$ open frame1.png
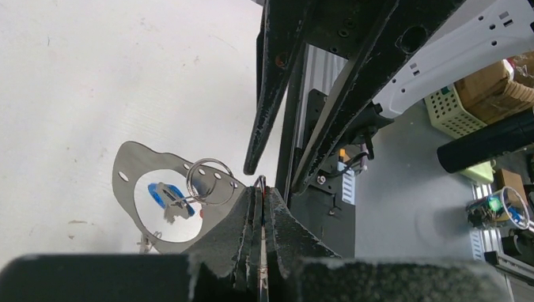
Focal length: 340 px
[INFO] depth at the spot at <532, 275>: 0.792 meters
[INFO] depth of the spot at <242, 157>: 0.507 meters
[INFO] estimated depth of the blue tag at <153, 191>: 0.419 meters
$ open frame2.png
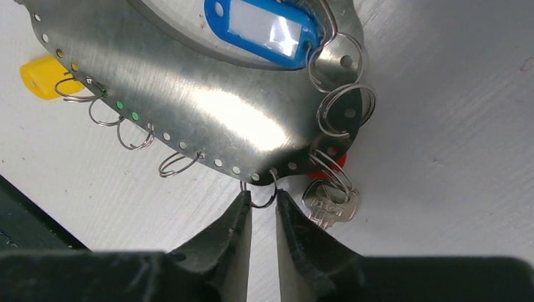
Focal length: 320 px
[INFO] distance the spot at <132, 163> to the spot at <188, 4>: 0.100 meters
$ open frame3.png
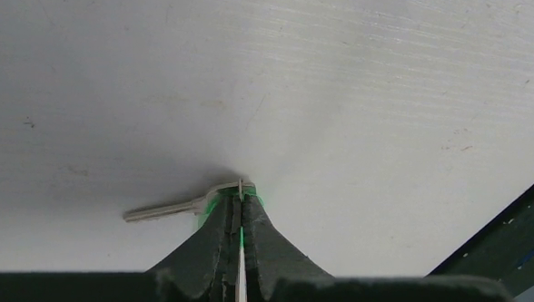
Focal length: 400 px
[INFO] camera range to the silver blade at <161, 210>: 0.152 meters
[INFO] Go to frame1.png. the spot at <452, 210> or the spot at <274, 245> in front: The spot at <274, 245>
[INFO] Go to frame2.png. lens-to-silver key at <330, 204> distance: 0.144 meters
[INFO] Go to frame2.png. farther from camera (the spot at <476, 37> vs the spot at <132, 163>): The spot at <132, 163>
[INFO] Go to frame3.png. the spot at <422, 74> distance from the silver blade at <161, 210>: 0.107 meters
